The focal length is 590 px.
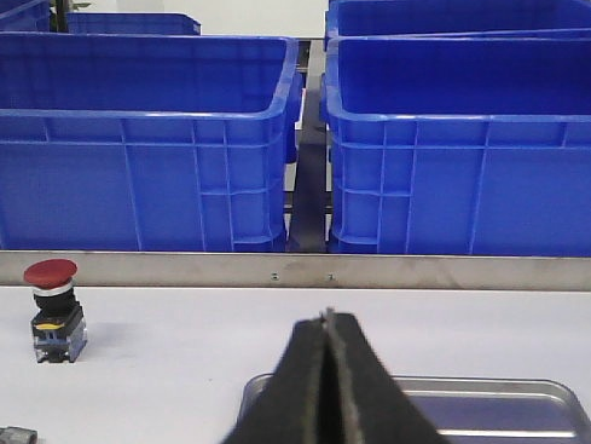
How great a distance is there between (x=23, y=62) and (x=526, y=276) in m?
0.700

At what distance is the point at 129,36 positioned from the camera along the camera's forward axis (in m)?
0.801

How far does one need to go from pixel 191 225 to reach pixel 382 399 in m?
0.521

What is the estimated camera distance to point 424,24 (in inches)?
40.72

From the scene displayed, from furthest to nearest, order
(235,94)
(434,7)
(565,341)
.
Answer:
1. (434,7)
2. (235,94)
3. (565,341)

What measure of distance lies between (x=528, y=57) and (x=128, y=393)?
63.3 centimetres

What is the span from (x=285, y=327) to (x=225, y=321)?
2.17 inches

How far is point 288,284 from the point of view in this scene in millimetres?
598

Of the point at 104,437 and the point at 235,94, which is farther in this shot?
the point at 235,94

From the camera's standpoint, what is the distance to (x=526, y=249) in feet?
1.894

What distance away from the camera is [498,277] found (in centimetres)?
58.0

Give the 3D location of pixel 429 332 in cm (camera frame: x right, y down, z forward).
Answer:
(11.6, 9.5, 51.7)

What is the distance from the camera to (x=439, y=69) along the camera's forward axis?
30.90 inches

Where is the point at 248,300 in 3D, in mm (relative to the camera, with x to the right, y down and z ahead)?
(-45, 75, 572)

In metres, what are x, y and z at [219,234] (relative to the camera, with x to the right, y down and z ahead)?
(-0.075, 0.012, 0.593)

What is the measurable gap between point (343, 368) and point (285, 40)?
0.742 meters

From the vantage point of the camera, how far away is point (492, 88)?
0.790m

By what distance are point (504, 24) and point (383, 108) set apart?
37.1 cm

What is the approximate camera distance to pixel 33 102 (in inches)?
33.29

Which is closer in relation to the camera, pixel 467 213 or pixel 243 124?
pixel 243 124

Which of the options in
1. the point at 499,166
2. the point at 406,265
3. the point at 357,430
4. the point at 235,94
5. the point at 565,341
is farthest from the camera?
the point at 235,94

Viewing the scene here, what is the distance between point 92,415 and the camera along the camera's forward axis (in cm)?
42.8

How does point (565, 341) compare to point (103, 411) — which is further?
point (565, 341)
